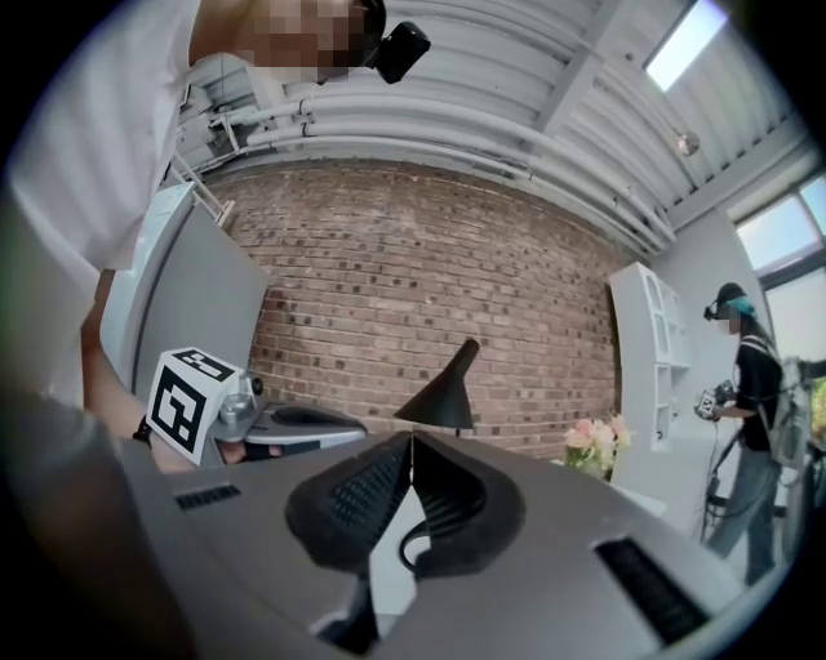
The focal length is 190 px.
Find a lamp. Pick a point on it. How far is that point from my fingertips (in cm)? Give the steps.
Where the fingertips would meet: at (402, 418), depth: about 10.7 cm
Lamp: at (443, 404), depth: about 31.8 cm
Forward = object depth - fingertip depth = 31.8 - 10.7 = 21.1 cm
Right of the fingertips: about 5.6 cm
Down from the fingertips: about 7.9 cm
Straight-line distance = sqrt(forward^2 + right^2 + down^2) = sqrt(21.1^2 + 5.6^2 + 7.9^2) = 23.2 cm
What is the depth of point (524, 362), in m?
0.905
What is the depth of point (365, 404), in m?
0.774
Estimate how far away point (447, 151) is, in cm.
102.4
